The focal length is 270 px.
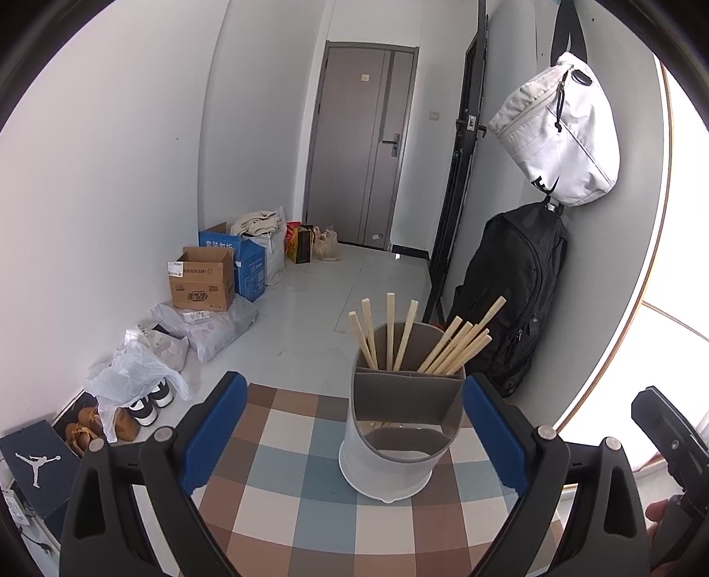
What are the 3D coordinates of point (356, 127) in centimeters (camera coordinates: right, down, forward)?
(2.3, -145.7, 216.4)

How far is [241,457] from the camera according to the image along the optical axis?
0.864 feet

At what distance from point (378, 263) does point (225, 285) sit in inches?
55.52

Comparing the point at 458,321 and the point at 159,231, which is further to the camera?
the point at 159,231

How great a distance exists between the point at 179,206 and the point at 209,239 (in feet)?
0.800

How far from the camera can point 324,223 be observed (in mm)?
2610

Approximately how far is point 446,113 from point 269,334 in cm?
223.4

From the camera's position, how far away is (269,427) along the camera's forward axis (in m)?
0.315

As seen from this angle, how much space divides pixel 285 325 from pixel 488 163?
1168 millimetres

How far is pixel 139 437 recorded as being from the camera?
551 mm

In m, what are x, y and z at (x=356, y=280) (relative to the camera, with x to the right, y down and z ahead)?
(0.011, -0.054, 1.850)

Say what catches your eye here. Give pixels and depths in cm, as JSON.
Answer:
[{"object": "pale wooden chopsticks", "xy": [456, 346], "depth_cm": 25.0}, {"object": "checked tablecloth", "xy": [292, 466], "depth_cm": 26.8}]

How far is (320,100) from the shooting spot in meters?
2.100

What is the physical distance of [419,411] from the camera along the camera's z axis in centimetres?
25.8

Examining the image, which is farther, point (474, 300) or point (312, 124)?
point (312, 124)

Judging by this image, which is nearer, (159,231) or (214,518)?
(214,518)

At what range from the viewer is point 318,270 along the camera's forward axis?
1915 millimetres

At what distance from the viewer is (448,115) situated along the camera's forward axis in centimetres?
194.2
